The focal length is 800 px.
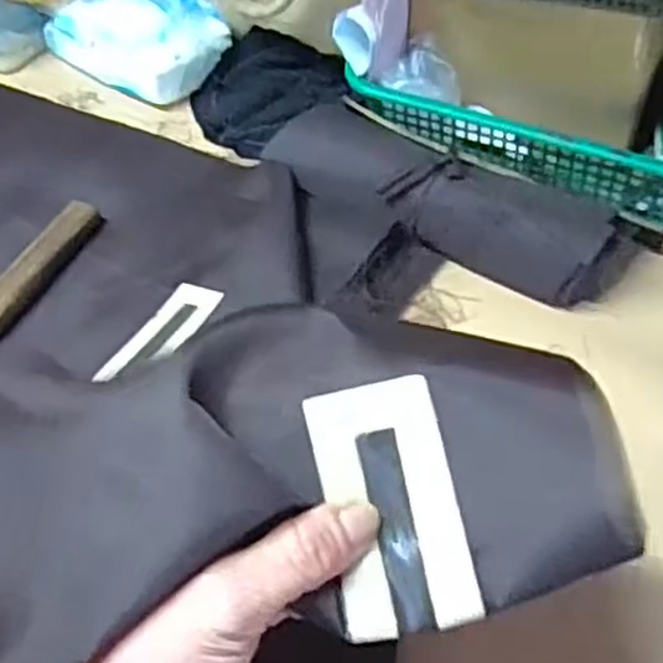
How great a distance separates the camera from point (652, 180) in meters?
0.610

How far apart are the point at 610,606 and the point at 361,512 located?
243 millimetres

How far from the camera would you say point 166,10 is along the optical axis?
2.452ft

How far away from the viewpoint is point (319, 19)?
0.750 m

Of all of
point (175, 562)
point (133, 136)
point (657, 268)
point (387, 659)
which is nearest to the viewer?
point (175, 562)

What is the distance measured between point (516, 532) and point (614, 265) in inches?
15.40

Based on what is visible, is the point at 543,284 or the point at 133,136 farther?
the point at 133,136

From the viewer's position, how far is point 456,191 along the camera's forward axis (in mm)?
603

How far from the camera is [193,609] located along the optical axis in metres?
0.244

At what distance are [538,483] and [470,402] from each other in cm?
3.2

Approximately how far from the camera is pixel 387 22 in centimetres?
64.5

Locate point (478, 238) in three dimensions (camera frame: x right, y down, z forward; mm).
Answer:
(108, -70, 598)

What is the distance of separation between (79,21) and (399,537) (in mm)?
706

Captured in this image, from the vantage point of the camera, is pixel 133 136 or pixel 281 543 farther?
pixel 133 136

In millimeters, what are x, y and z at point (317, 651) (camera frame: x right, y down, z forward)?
(-8, 159, 427)

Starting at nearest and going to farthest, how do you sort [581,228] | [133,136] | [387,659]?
[387,659] < [581,228] < [133,136]

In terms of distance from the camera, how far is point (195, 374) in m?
0.267

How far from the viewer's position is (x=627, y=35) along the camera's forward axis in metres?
0.617

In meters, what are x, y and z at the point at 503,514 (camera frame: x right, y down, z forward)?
(0.054, 0.057, 0.269)

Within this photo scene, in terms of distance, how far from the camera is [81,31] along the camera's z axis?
2.583 ft

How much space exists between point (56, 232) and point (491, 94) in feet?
1.269

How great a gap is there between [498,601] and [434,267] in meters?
0.388

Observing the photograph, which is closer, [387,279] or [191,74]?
[387,279]
